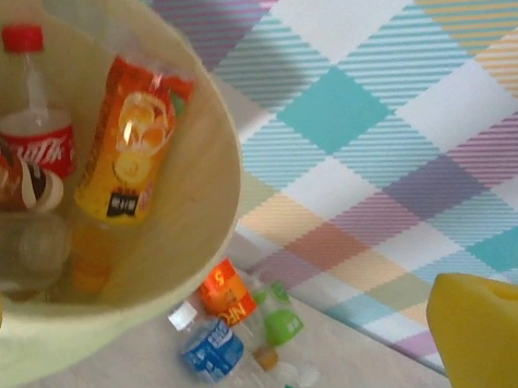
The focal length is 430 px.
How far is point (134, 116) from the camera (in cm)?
30.6
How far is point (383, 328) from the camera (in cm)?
75.9
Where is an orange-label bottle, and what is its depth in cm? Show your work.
Position in the image: (227, 298)
Edge pixels: (205, 307), (244, 283)
Size in pixels = √((244 − 205)² + (307 − 283)²) = 46 px
Actual size ≈ 5.9 cm
Depth = focal length × actual size / size in pixels = 430 × 5.9 / 46 = 55.2 cm
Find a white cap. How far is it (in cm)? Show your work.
Position in the image: (183, 316)
Edge pixels: (172, 325), (193, 306)
Size in pixels = √((193 − 172)² + (325 − 306)²) = 28 px
Actual size ≈ 3.3 cm
Depth = focal length × actual size / size in pixels = 430 × 3.3 / 28 = 50.7 cm
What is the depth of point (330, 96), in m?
0.444
